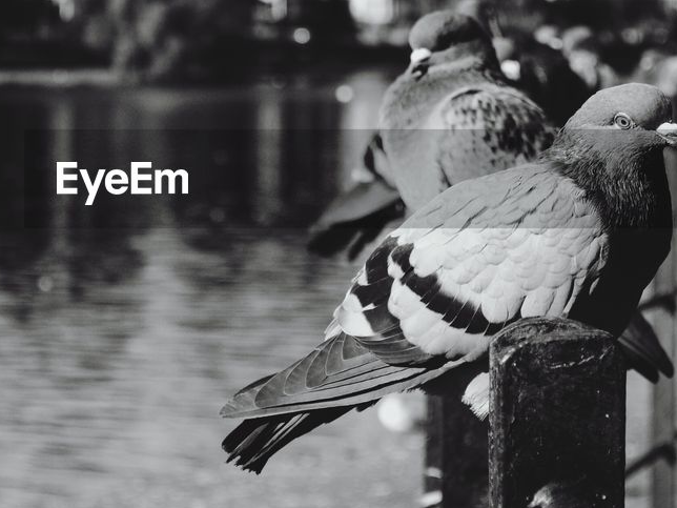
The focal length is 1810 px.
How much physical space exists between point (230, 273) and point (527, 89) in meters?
30.0

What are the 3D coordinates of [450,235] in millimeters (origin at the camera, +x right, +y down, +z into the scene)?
(136, -23, 2215)

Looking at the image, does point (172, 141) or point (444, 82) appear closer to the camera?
point (444, 82)

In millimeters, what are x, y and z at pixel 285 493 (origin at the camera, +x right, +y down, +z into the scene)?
(-439, 1971, 15011)

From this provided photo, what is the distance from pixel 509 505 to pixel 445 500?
4.15 ft

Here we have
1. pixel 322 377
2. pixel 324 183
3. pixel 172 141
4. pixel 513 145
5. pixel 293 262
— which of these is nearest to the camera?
pixel 322 377

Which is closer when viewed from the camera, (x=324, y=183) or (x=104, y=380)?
(x=104, y=380)

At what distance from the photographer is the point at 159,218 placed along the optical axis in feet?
144

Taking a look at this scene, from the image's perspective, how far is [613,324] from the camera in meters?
2.20

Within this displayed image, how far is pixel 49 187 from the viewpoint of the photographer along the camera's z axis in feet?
166

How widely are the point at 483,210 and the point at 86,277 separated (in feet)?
107

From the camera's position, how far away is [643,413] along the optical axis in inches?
710

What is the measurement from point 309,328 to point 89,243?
1304cm

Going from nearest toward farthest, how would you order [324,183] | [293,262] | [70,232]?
[293,262]
[70,232]
[324,183]

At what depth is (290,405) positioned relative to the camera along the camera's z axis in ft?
6.73

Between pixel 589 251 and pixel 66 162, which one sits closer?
pixel 589 251

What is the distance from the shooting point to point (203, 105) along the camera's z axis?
77.3 metres

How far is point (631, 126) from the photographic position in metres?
2.09

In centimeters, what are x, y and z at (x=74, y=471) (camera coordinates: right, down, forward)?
(-275, 227, 1885)

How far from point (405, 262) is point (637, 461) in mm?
2901

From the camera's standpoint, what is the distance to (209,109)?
7519 centimetres

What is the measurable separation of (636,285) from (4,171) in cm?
5614

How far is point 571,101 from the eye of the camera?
3.69 m
